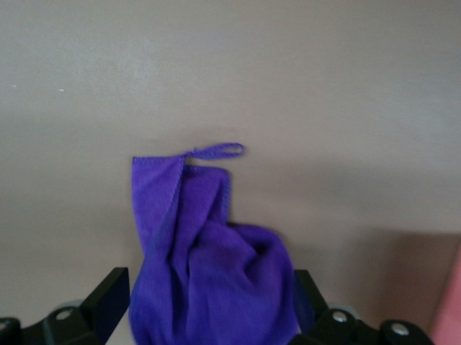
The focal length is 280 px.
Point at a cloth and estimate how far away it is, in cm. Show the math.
Position in the image: (209, 244)
Edges: (141, 244), (283, 244)
Span in pixels = 283 - 141 = 142 px
Physical span ≈ 12.0 cm
Depth = focal length × physical span / span in pixels = 280 × 12.0 / 142 = 23.7 cm
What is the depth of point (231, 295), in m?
0.228
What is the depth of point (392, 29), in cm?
21.4
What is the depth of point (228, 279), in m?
0.222
